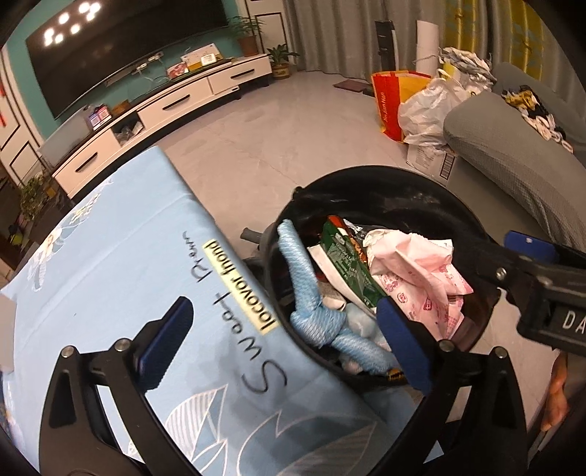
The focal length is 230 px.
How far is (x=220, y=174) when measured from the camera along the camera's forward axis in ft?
3.31

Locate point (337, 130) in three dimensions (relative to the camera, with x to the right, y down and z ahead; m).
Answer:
(0.287, -0.559, 1.086)

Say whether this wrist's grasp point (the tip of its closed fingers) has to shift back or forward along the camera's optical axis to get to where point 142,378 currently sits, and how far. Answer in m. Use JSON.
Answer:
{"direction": "back", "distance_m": 0.076}

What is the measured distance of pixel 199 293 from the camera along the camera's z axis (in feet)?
0.61

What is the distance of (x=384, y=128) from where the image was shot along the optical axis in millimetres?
1004

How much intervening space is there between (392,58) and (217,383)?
184.3 centimetres

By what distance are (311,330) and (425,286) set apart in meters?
0.10

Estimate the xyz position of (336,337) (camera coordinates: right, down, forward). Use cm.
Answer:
(4.1, 7.8, 15.8)

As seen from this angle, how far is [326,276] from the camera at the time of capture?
0.797 feet

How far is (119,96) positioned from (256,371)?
6.747 ft

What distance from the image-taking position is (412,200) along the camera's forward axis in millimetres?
240

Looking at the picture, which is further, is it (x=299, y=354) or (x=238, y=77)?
(x=238, y=77)

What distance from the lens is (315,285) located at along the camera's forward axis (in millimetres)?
159

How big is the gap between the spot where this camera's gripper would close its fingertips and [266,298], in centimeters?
5.1

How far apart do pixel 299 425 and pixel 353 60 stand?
2.33m

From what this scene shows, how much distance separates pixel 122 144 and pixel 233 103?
3.140ft

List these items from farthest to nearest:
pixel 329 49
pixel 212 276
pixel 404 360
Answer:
pixel 329 49, pixel 212 276, pixel 404 360

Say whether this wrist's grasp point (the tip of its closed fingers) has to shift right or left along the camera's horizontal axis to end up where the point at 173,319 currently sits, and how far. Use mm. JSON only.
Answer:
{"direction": "left", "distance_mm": 48}

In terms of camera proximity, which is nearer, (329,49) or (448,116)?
(448,116)

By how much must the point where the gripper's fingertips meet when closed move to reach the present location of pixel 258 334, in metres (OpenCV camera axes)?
(-0.018, 0.039, 0.026)

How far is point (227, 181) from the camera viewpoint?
0.97m

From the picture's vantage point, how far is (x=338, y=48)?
1.53 meters

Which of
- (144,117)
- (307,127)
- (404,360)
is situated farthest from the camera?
(144,117)

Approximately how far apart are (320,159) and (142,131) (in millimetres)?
1382

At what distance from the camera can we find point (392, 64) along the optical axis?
1118 millimetres

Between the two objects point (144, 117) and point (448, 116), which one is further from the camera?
point (144, 117)

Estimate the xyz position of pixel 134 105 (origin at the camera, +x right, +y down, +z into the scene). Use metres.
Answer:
(-1.082, -0.943, 1.160)
